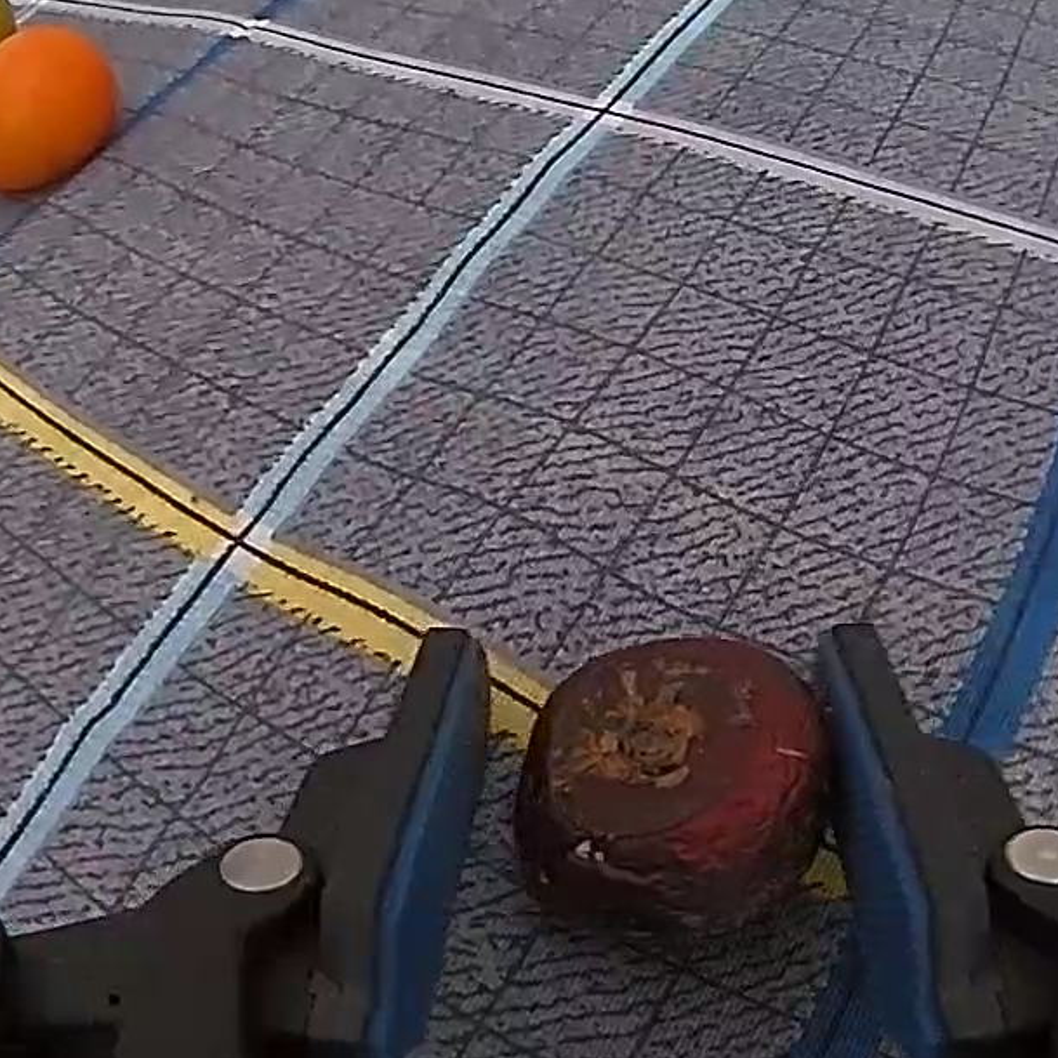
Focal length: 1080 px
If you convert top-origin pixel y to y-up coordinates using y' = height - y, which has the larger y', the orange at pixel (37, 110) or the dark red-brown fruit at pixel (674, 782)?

The orange

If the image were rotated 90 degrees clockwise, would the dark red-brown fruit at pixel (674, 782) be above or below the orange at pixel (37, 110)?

Below

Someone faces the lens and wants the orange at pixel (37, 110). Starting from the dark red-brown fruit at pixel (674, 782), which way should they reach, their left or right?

Right

